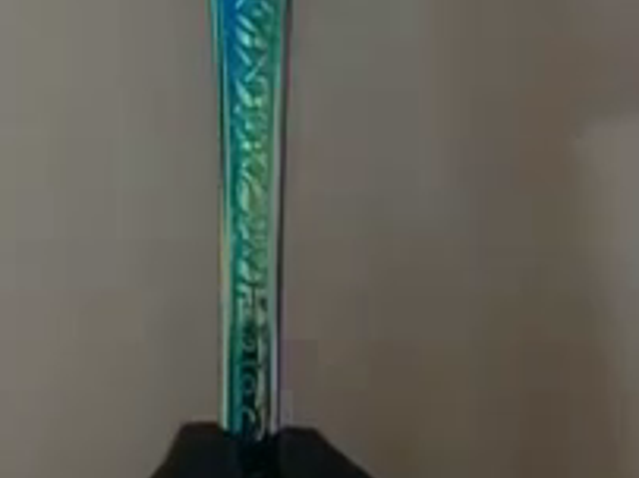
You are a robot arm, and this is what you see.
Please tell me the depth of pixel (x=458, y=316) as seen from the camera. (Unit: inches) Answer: I'd say 4.7 inches.
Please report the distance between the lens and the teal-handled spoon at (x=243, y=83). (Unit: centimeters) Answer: Maybe 11.1 centimeters.
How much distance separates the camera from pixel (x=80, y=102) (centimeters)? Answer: The depth is 12.2 centimeters.
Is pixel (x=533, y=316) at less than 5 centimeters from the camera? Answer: No
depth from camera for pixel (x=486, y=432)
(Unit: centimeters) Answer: Around 11.9 centimeters.
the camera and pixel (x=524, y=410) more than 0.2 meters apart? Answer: No
